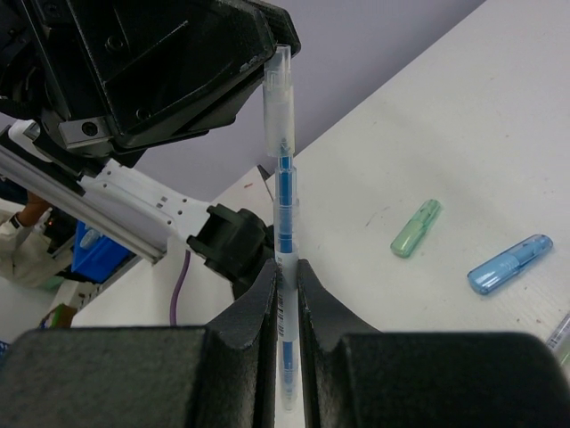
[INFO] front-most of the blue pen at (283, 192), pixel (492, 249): The blue pen at (283, 192)
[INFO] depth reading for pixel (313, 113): 706mm
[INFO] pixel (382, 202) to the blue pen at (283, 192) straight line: 393mm
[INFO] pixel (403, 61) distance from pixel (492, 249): 468mm
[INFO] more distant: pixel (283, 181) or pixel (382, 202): Pixel (382, 202)
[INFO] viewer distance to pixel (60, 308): 2114mm
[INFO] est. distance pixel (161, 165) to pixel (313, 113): 317mm
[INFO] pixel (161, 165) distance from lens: 683mm
